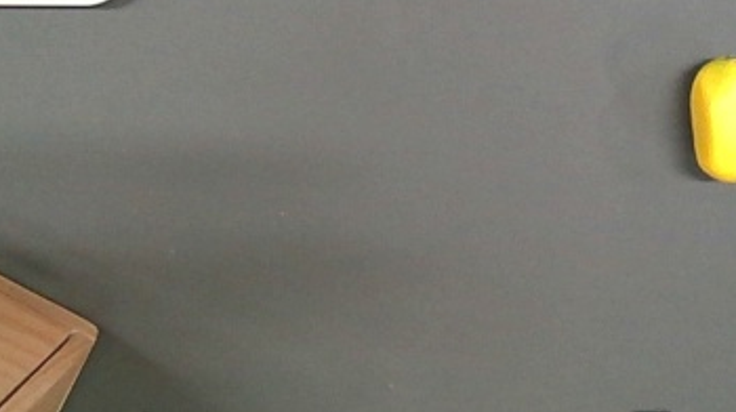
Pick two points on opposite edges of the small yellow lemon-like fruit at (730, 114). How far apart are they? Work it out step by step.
Actual size ≈ 7.9 cm
Edges: (730, 59), (730, 181)
Size in pixels = 181 − 59 = 122 px
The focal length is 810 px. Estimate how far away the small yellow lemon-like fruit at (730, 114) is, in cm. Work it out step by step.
Depth = focal length × actual size / size in pixels = 810 × 7.9 / 122 = 52.5 cm
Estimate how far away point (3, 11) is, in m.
0.544
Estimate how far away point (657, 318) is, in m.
0.593
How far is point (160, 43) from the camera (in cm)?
54.7
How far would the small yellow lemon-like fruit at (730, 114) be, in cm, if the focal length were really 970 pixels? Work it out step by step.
Depth = focal length × actual size / size in pixels = 970 × 7.9 / 122 = 62.8 cm
